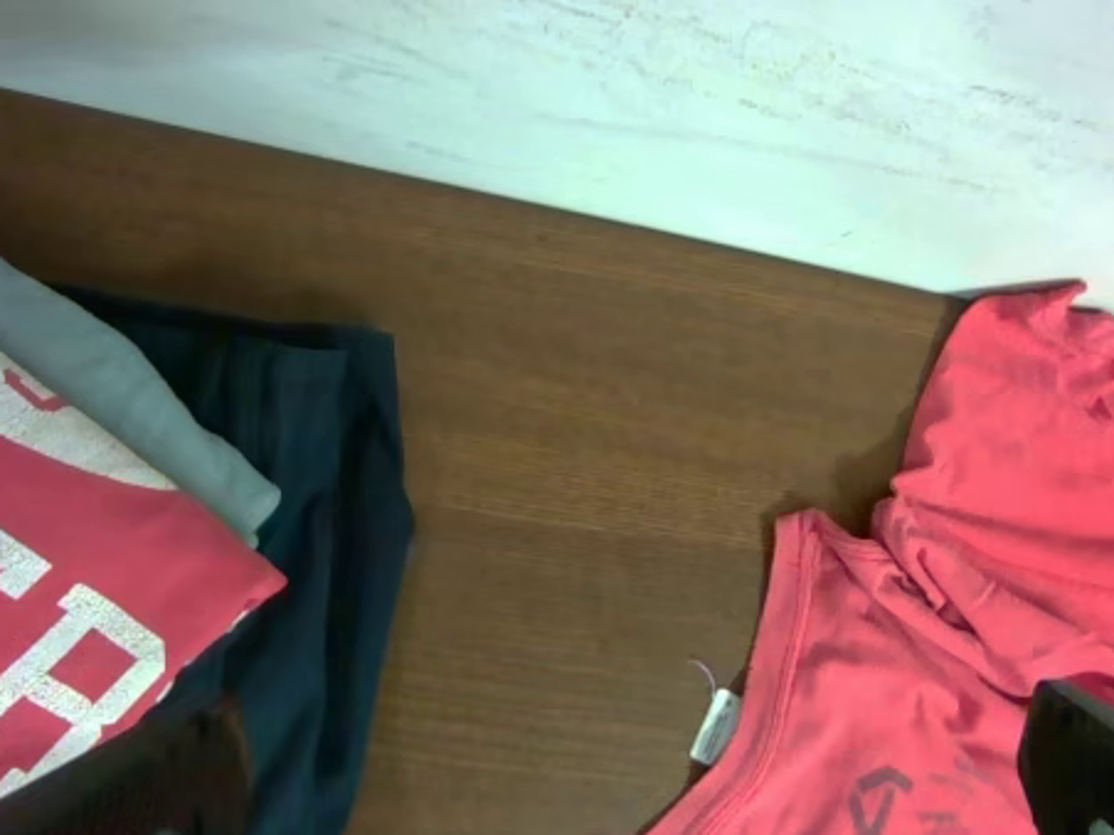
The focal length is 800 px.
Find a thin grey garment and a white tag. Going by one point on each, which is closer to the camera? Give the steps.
Thin grey garment: pixel (43, 331), depth ≈ 24.4 cm
White tag: pixel (718, 727), depth ≈ 35.0 cm
Depths: 24.4 < 35.0
Answer: thin grey garment
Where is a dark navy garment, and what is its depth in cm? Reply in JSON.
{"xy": [284, 390], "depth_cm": 28.6}
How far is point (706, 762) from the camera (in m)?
0.346
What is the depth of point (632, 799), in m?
0.337
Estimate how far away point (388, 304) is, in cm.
34.8
